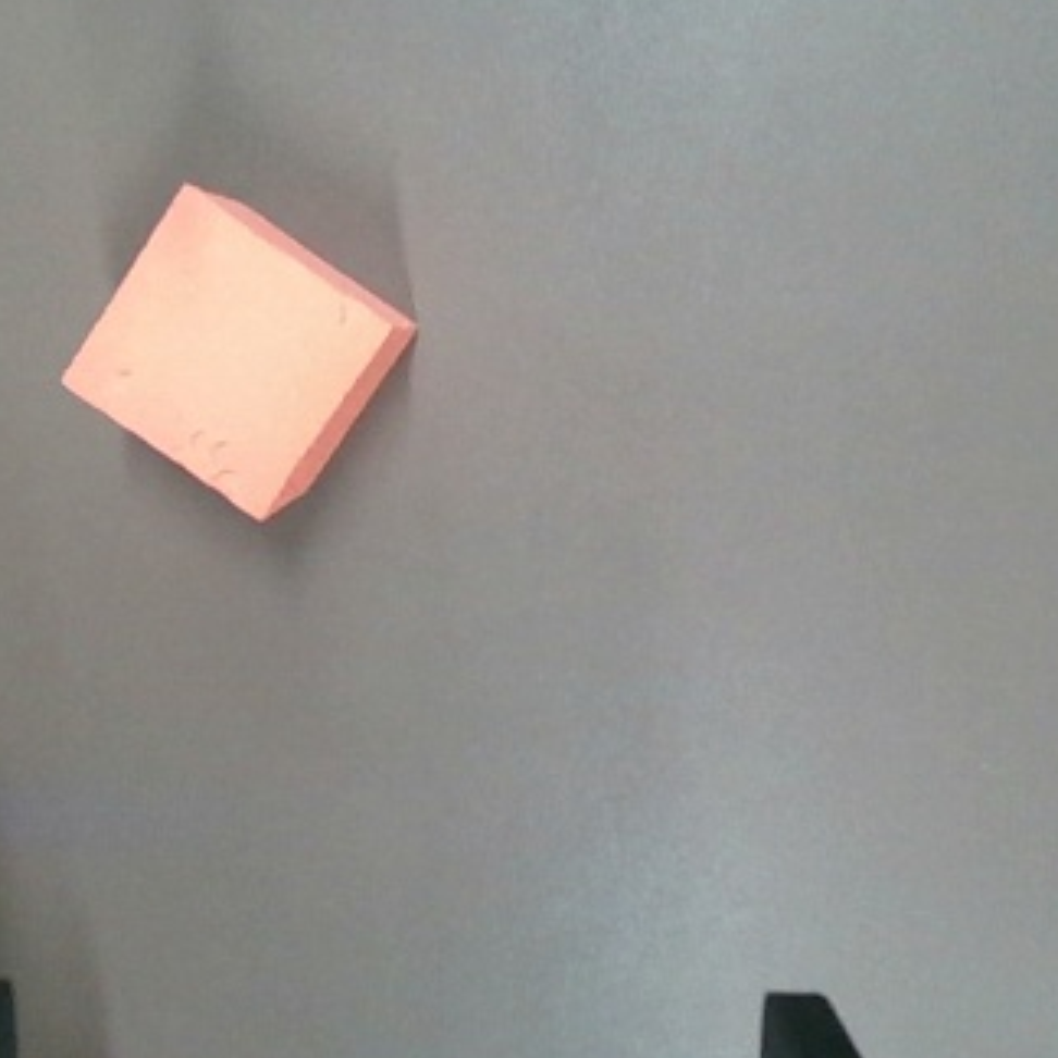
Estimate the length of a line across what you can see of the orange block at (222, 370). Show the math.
True span ≈ 6.1 cm
Opposite edges: (166, 452), (305, 251)
Span in pixels = √((305 − 166)² + (452 − 251)²) = 244 px
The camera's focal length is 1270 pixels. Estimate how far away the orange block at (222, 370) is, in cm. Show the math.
Distance = focal length × true span ÷ span in pixels = 1270 × 6.1 ÷ 244 = 31.8 cm
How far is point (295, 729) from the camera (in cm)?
39.7
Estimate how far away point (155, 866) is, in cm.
41.1
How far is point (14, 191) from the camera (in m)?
0.366
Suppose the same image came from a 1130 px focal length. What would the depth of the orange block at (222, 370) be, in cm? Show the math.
Distance = focal length × true span ÷ span in pixels = 1130 × 6.1 ÷ 244 = 28.2 cm
